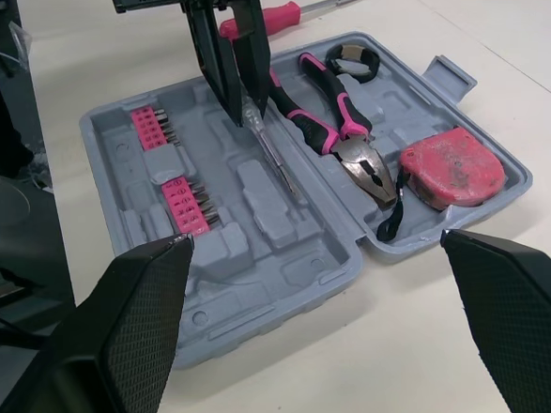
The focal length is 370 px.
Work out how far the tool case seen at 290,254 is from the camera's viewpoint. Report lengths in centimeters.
Roughly 22.3 cm from the viewpoint.

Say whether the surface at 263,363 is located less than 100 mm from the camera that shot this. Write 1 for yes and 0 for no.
0

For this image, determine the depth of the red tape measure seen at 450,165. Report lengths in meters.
I'd say 0.233 m.

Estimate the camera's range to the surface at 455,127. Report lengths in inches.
The camera is 10.4 in from the surface at 455,127.

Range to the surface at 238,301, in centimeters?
About 20.4 cm.

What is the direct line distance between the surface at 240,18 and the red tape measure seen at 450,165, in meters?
approx 0.162 m

